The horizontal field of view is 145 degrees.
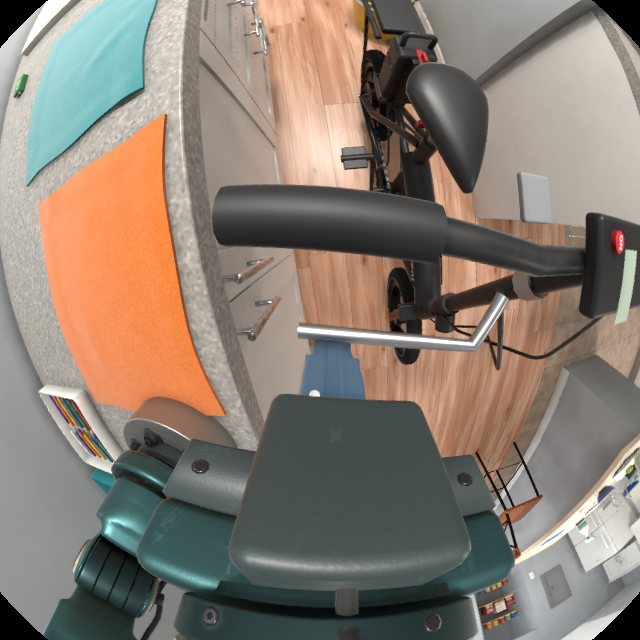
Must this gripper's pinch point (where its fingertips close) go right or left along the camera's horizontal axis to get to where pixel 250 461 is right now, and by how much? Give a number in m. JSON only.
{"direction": "left", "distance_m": 0.025}

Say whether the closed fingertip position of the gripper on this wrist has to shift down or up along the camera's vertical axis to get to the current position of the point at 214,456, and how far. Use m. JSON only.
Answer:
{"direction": "down", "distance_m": 0.021}

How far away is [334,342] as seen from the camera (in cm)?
14.6

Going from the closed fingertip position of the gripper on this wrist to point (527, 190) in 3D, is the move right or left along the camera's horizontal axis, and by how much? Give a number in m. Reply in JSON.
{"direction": "right", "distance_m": 0.109}

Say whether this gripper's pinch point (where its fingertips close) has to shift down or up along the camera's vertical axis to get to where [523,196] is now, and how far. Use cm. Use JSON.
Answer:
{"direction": "up", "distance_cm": 8.3}

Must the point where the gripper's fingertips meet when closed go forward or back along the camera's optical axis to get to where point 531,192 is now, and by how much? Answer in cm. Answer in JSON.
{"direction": "back", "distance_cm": 7.3}

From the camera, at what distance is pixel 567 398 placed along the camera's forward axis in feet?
3.802

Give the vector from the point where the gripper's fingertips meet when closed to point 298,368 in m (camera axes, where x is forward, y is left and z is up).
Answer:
(0.647, 0.078, -0.145)

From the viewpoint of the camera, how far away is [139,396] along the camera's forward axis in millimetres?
247

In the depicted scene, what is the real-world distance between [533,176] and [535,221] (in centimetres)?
2.7

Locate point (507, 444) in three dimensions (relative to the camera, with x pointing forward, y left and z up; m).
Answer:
(1.512, -1.552, -1.030)

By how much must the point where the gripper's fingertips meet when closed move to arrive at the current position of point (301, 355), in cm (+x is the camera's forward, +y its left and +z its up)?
(73.2, 7.4, -11.4)

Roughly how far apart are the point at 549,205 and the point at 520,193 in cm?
2.4

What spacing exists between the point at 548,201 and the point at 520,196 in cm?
2.3

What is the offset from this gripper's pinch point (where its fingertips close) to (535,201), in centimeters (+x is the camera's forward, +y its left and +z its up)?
(-7.1, -11.6, 8.2)

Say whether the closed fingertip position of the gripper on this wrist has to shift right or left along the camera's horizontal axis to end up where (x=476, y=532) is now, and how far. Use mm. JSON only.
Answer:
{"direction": "right", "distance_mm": 26}

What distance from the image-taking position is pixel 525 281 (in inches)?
8.53

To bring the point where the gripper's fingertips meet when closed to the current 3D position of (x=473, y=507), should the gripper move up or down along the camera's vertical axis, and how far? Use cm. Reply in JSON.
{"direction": "down", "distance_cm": 3.1}

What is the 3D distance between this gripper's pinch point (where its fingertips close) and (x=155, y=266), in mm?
166

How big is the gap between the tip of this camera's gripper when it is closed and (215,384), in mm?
141
